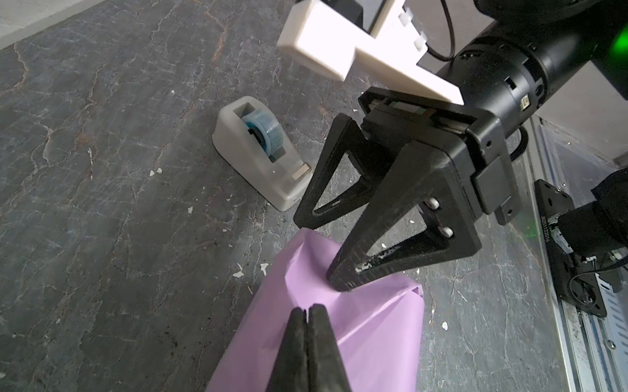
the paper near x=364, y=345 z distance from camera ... 13.5cm
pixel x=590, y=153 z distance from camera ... 62.7cm
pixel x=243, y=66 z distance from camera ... 38.9cm
